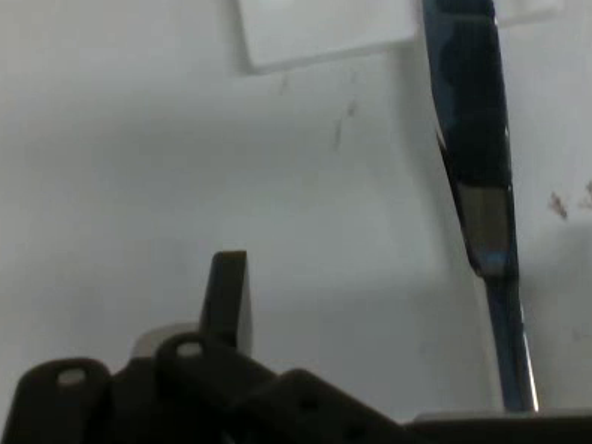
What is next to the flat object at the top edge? A long, shiny metal utensil that looks like a knife is next to it.
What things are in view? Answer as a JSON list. ["shiny metal knife-like utensil", "flat white object", "robot gripper", "white surface"]
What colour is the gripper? Black
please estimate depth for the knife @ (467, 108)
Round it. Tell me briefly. The camera is 8 in from the knife @ (467, 108).
